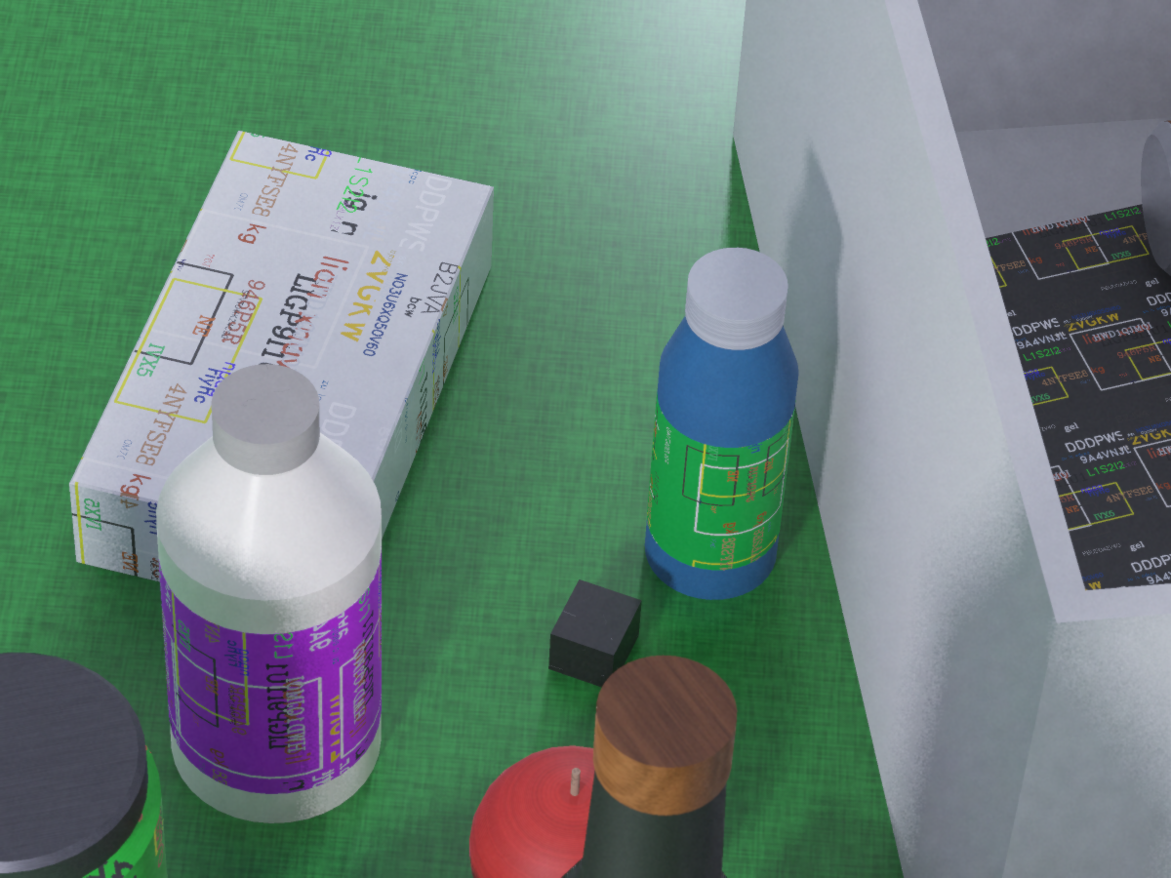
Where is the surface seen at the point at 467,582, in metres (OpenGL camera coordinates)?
(-0.038, -0.046, -1.223)

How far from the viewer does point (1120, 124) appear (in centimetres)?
137.1

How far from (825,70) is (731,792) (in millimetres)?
224

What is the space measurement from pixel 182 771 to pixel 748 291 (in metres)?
0.225

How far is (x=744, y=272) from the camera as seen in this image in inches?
45.14

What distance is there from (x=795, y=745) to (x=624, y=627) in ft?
0.212

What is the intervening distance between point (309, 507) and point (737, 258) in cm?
16.2

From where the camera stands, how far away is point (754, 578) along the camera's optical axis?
4.009 ft

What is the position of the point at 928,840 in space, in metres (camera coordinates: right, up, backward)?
(0.100, -0.117, -1.113)

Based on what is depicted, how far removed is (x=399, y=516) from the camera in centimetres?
124.0

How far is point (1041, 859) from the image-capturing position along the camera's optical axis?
101.6 cm

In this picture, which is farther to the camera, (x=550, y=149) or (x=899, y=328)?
(x=550, y=149)

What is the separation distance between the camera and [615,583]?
4.019 feet

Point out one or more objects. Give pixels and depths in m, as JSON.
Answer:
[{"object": "box", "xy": [302, 299], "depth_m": 1.247}]

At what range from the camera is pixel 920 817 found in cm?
112.2

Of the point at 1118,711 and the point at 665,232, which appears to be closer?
the point at 1118,711

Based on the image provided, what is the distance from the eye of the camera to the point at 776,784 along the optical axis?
1175 mm

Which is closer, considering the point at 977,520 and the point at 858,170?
the point at 977,520
